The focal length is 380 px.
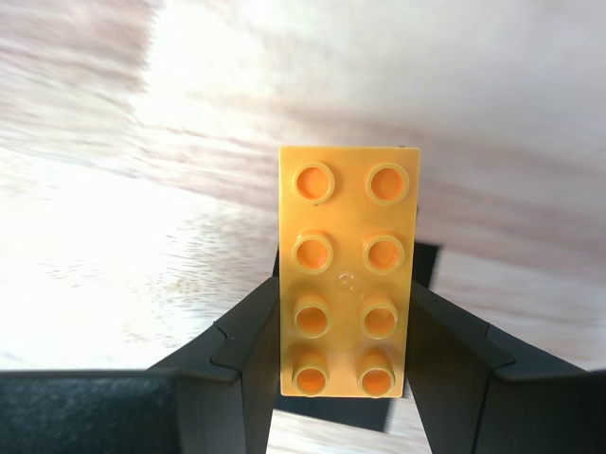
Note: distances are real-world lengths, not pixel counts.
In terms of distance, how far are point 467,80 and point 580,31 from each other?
51 millimetres

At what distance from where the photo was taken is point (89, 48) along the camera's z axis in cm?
16.0

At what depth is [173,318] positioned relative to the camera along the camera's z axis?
168 millimetres

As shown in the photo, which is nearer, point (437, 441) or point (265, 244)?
point (437, 441)

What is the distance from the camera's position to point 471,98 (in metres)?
0.159

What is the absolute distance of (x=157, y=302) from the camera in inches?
6.61

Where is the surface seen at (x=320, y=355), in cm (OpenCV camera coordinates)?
(0.3, 3.2, 9.3)

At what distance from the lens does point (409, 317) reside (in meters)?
0.090

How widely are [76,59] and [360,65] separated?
0.404ft

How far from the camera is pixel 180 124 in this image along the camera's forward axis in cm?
16.2

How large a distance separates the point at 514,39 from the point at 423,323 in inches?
5.50

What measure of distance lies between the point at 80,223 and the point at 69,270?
0.022 metres

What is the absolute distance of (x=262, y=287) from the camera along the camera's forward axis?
0.315ft

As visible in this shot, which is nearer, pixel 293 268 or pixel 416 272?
pixel 293 268

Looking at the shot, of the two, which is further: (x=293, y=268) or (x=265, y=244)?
(x=265, y=244)

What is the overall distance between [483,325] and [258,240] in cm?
10.8

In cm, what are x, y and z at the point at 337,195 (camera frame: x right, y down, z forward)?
(0.6, -0.7, 8.5)

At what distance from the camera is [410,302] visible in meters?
0.091

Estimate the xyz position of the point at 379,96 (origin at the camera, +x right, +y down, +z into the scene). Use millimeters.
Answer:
(30, -56, 160)

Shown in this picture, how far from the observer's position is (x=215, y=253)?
0.166 meters

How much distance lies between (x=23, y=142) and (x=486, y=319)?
0.220 m
